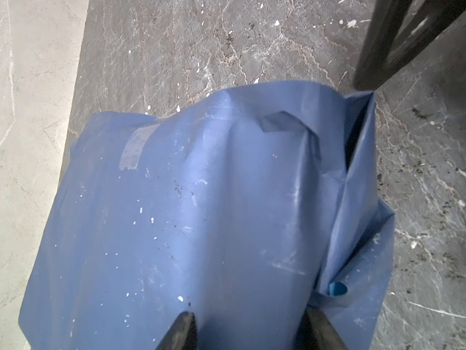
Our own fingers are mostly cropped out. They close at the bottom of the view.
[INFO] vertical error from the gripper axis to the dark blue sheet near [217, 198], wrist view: 3.7 cm up.
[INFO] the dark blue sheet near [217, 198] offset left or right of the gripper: 1.2 cm to the left.
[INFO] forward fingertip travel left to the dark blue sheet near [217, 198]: 2.2 cm.
